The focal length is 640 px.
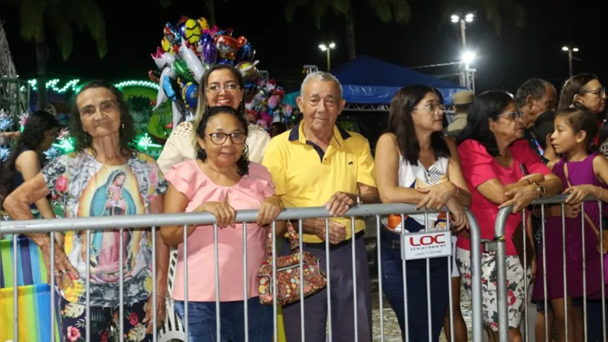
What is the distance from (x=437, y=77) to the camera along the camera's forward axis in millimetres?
20188

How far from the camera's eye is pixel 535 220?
4.90m

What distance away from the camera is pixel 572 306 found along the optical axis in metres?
4.61

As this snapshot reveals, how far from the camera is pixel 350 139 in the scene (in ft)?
13.1

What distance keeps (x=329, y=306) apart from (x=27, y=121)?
3.70m

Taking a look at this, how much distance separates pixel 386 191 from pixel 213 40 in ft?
7.77

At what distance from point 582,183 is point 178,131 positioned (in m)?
2.88

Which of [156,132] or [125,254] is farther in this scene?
[156,132]

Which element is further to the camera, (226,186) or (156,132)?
(156,132)

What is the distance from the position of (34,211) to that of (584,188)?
4238 millimetres

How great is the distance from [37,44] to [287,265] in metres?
20.4

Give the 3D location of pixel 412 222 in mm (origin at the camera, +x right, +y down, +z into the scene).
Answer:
(643, 307, 3787)

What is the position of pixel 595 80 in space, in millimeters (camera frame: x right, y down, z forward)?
(2500, -781, 5469)

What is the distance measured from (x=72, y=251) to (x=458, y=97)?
720 cm

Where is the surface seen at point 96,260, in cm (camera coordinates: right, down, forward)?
(-105, 45, 322)

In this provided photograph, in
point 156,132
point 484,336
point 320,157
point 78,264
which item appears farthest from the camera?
point 156,132

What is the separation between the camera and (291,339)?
3.75m

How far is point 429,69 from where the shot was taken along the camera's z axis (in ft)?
94.3

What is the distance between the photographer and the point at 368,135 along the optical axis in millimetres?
21734

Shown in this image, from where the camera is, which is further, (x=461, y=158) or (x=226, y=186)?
(x=461, y=158)

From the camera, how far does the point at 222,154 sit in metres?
3.40

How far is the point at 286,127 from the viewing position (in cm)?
1028

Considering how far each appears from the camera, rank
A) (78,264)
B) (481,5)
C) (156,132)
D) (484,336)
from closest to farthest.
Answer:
(78,264) < (484,336) < (156,132) < (481,5)
